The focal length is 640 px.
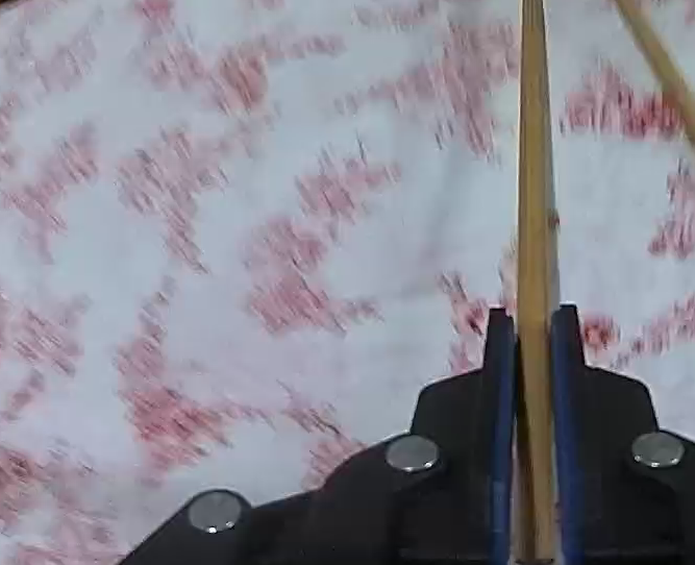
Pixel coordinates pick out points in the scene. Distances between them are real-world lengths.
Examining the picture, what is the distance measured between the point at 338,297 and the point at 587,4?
5.80 inches

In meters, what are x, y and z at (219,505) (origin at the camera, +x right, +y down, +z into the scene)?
(-0.017, 0.027, 0.073)

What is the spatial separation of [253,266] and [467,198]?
2.68 inches

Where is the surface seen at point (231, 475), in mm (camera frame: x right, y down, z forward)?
(-32, 50, 162)

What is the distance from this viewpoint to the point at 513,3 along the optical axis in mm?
228

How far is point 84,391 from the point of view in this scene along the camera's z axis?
0.190 meters

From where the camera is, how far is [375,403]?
0.525ft

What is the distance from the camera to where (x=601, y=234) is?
164 mm

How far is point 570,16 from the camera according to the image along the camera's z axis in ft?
0.703

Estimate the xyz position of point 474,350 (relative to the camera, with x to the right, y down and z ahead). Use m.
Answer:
(0.031, 0.017, 0.159)

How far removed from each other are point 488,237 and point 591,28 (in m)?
0.098

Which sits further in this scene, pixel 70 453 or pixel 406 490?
pixel 70 453

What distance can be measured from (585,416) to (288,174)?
151mm

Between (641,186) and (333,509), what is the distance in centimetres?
13.9

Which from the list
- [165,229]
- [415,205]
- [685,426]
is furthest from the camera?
[165,229]

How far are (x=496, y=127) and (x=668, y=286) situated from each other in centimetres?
7.7

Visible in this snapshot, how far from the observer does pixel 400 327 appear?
16.9 cm

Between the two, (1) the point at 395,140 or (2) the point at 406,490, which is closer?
(2) the point at 406,490

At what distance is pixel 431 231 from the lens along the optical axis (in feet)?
0.597

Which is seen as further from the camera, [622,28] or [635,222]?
[622,28]

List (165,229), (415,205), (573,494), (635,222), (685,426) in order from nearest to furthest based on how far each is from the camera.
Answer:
(573,494), (685,426), (635,222), (415,205), (165,229)

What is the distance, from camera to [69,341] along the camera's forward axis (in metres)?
0.203

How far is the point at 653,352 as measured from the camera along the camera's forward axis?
143mm
